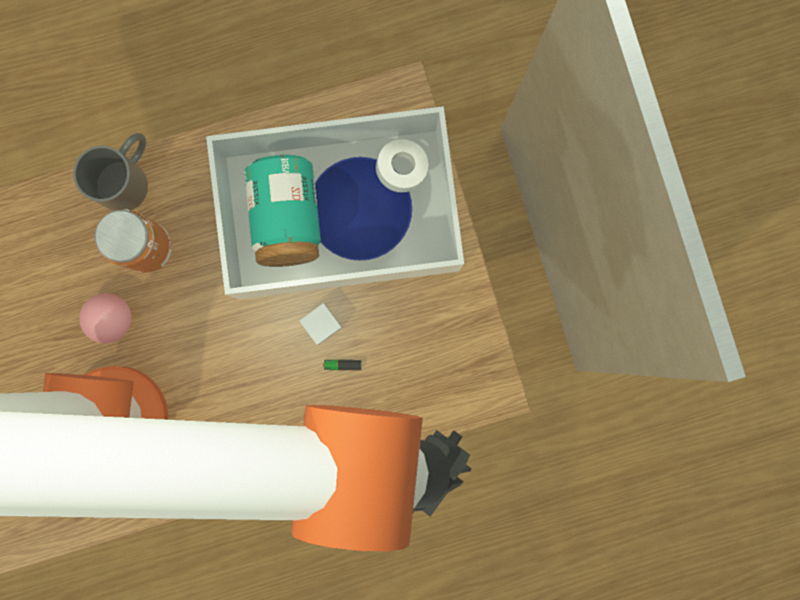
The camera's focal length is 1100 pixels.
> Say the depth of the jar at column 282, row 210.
About 1.37 m.
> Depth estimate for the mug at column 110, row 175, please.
About 1.50 m.
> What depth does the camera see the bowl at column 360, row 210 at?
About 1.49 m.
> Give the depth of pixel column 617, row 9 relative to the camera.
About 1.24 m.
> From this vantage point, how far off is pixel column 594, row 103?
About 1.43 m.
